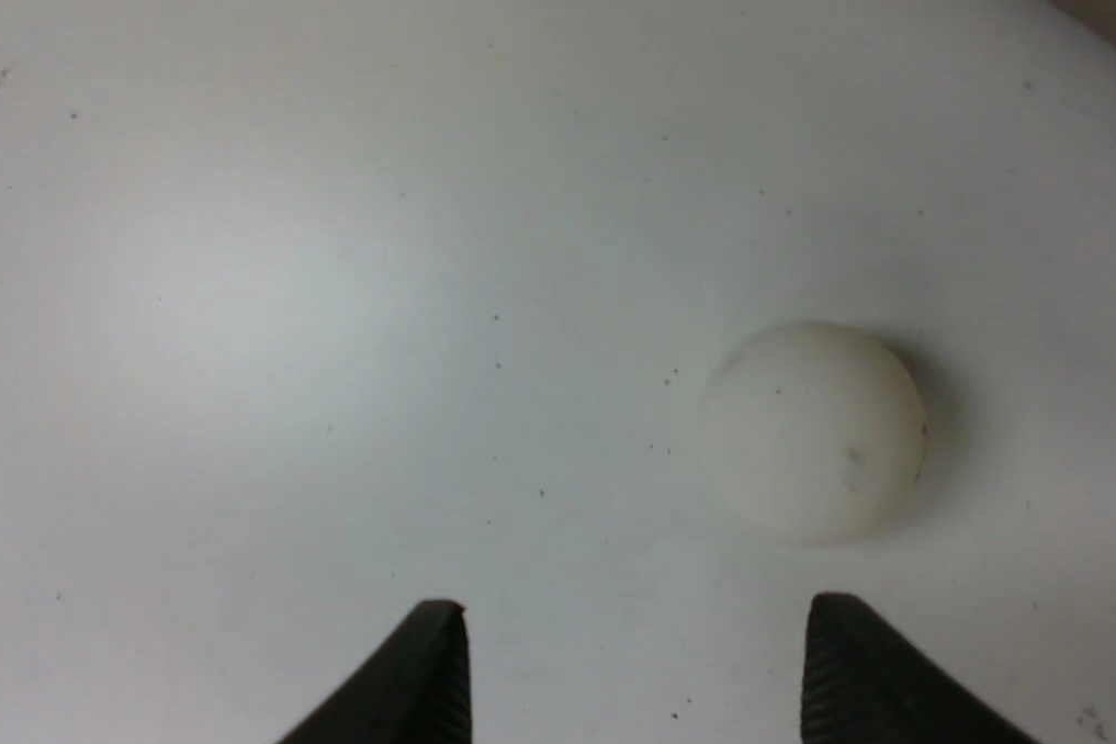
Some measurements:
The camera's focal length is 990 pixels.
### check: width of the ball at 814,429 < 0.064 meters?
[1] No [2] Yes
2

